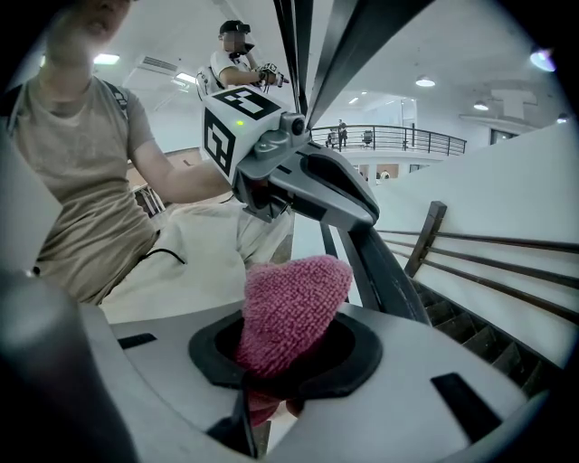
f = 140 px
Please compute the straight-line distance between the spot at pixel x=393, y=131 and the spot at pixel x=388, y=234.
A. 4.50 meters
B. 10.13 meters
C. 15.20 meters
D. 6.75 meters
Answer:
A
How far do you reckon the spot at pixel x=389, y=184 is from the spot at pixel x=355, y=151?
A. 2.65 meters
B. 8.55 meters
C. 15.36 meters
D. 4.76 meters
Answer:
A
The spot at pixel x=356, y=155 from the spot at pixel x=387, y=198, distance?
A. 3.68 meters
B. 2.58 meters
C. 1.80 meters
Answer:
B
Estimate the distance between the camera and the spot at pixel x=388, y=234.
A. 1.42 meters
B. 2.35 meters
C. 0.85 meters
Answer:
B
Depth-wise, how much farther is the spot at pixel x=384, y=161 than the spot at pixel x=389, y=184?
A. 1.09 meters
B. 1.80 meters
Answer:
B
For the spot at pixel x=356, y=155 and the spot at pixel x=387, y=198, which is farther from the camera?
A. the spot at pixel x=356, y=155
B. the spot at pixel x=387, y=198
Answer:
A
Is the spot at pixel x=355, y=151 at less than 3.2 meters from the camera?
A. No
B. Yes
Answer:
A
